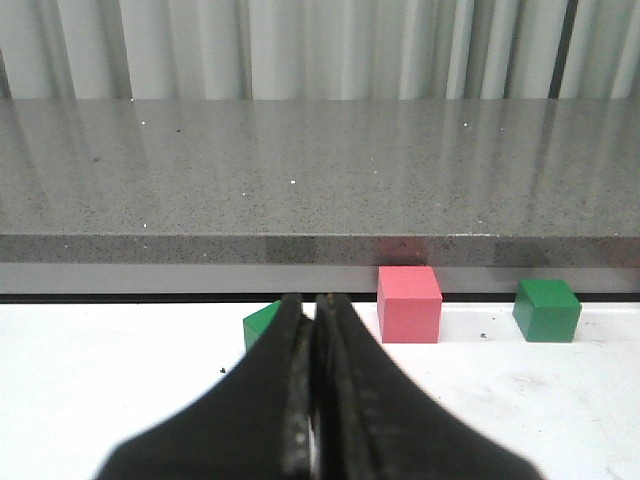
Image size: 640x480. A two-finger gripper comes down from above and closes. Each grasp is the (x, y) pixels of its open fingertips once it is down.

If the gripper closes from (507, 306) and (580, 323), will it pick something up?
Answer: Yes

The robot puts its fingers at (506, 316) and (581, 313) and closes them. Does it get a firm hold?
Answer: Yes

